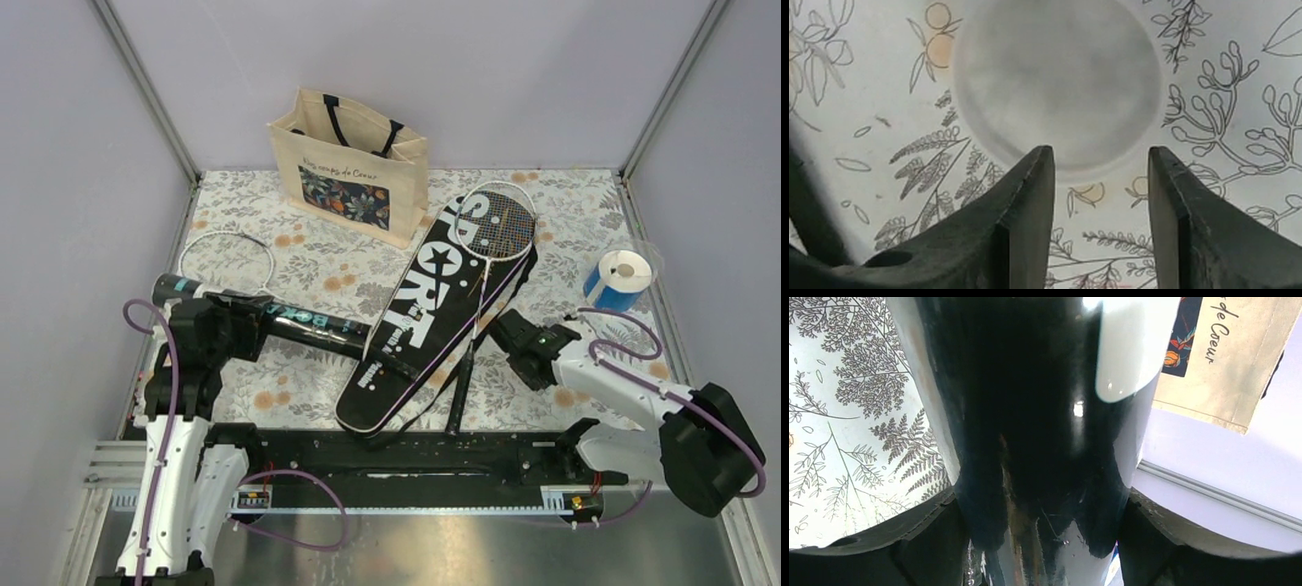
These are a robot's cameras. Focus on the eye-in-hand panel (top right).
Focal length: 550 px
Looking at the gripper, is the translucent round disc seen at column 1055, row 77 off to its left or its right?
Left.
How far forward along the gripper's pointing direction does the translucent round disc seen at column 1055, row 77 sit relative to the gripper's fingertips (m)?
Roughly 0.031 metres.
